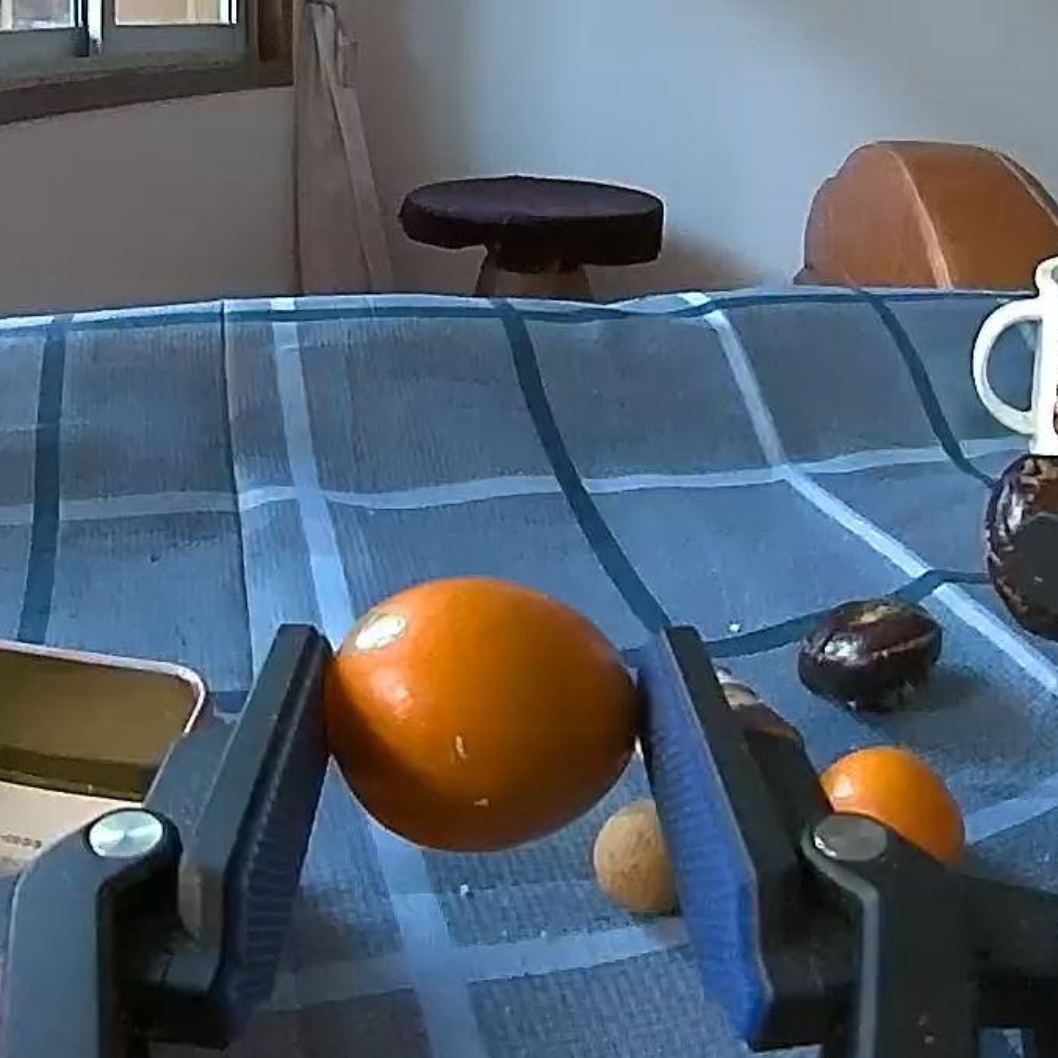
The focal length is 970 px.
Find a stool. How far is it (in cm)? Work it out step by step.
Position in the image: (532, 223)
Edge pixels: (405, 230), (659, 243)
Size in pixels = √((659 − 405)² + (243 − 230)²) = 254 px
Actual size ≈ 58.3 cm
Depth = focal length × actual size ÷ size in pixels = 970 × 58.3 ÷ 254 = 222.6 cm
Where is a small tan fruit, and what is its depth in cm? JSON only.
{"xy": [634, 860], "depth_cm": 19.1}
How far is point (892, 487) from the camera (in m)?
0.401
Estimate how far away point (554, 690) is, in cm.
10.5
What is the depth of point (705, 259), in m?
2.587
